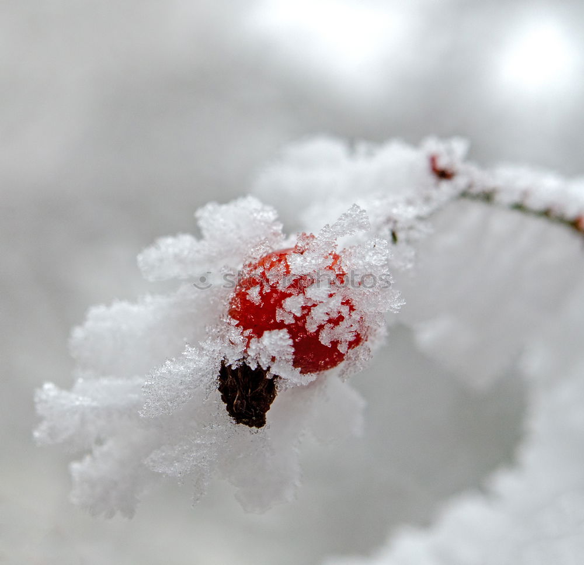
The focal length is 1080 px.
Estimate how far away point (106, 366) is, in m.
0.119
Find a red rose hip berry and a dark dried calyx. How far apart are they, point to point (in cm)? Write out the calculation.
Red rose hip berry: at (279, 314), depth: about 9.9 cm
Dark dried calyx: at (246, 393), depth: about 10.1 cm
Difference in the image plane: about 0.8 cm
Depth difference = 10.1 - 9.9 = 0.2 cm
Total distance = sqrt(difference in the image plane^2 + depth difference^2) = sqrt(0.8^2 + 0.2^2) = 0.8 cm
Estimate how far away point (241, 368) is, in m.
0.101
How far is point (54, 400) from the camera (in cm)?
11.3
